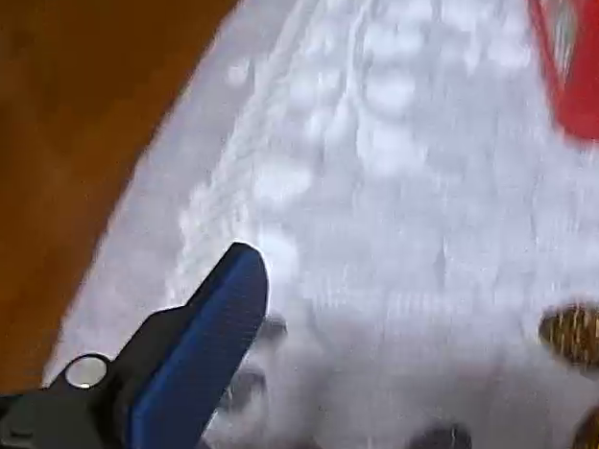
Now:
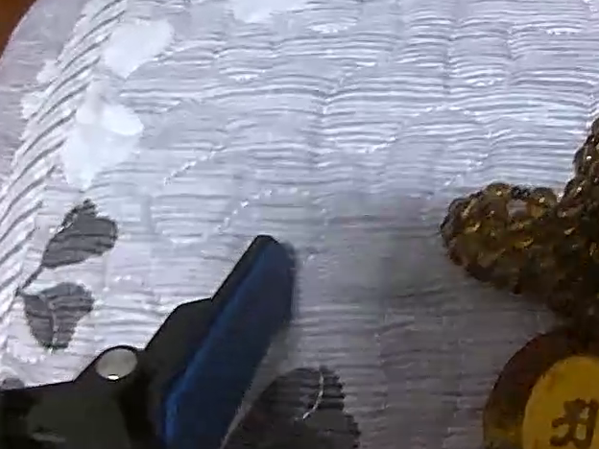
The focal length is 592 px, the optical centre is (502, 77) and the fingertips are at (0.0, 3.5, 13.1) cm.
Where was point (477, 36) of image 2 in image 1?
[553, 194]
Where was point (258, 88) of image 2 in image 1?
[392, 228]
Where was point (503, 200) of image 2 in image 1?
[578, 310]
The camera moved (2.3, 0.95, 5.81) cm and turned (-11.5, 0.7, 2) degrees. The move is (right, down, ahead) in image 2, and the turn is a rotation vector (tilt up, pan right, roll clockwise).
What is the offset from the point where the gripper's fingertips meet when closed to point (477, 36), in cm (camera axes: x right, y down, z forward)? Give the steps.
In image 1: (553, 194)
Lens distortion: small
With the camera's turn undone = (553, 194) rotated by (11.5, -0.7, -2) degrees = (547, 72)
Disparity in x = 547 - 477 = 70 px
Pixels from centre = 547 - 502 = 45 px
Depth = (focal length * move right - pixels from centre * move ahead) / disparity = (592 * 2.3 - 45 * 5.81) / 70 = (1361.6 - 261.45) / 70 = 1100.15 / 70 = 15.7 cm
Right of the camera = (x - centre x) * depth / focal length = (477 - 502) * 15.7 / 592 = -0.7 cm
Down from the camera = (y - centre y) * depth / focal length = (36 - 77) * 15.7 / 592 = -1.1 cm
Offset = (right, down, depth) - fingertips = (-0.7, -1.1, 15.7) - (0.0, 3.5, 13.1) = (-0.7, -4.6, 2.6) cm
Between the fingers? no
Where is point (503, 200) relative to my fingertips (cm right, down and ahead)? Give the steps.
In image 1: (578, 310)
Lens distortion: too large to triangulate
Estimated depth: about 11.5 cm
Right of the camera = (x - centre x) * depth / focal length = (503 - 502) * 11.5 / 592 = 0.0 cm
Down from the camera = (y - centre y) * depth / focal length = (200 - 77) * 11.5 / 592 = 2.4 cm
Offset = (right, down, depth) - fingertips = (0.0, 2.4, 11.5) - (0.0, 3.5, 13.1) = (0.0, -1.1, -1.6) cm
Between the fingers? maybe
